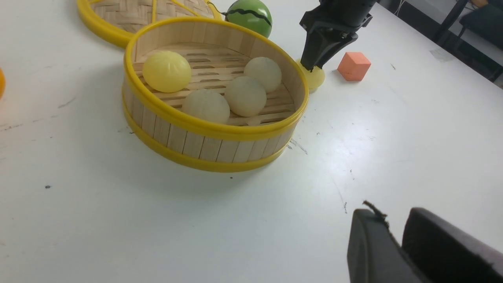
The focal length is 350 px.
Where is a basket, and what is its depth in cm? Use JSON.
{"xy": [236, 146], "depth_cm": 37.2}
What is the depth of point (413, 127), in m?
0.578
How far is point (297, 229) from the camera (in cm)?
37.4
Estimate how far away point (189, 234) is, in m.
0.336
